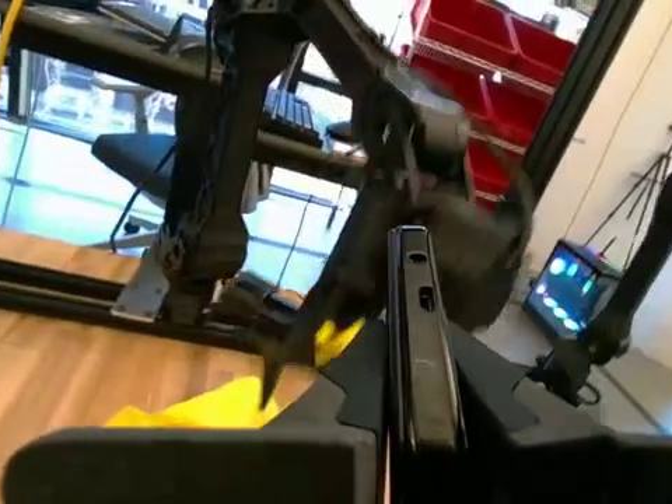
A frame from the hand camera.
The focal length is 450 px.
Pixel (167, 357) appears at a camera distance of 582 millimetres.
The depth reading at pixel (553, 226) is 2904 millimetres.
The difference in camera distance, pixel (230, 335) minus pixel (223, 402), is 158 millimetres.
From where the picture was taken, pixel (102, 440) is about 38 millimetres away.
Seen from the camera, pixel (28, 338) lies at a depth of 542 millimetres.
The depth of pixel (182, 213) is 559 millimetres.
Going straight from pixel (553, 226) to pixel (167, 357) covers 2860 millimetres.
